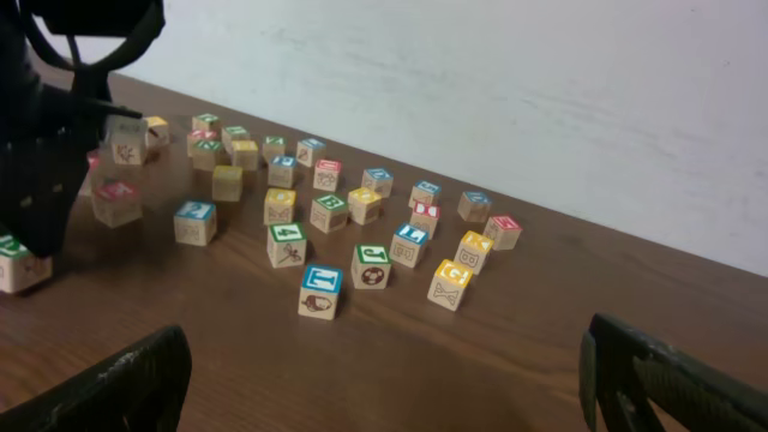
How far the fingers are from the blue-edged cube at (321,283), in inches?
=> 8.9 inches
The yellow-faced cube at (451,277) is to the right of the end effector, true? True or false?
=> true
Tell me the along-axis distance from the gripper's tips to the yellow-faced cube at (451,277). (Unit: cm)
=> 23.0 centimetres
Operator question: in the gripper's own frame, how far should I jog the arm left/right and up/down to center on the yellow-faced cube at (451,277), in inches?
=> right by 2.5 inches, down by 5.1 inches
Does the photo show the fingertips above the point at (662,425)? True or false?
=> true
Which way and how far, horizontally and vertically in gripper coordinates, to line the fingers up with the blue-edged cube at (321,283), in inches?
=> left by 1.9 inches, down by 4.4 inches
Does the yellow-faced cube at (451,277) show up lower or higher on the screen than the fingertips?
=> higher
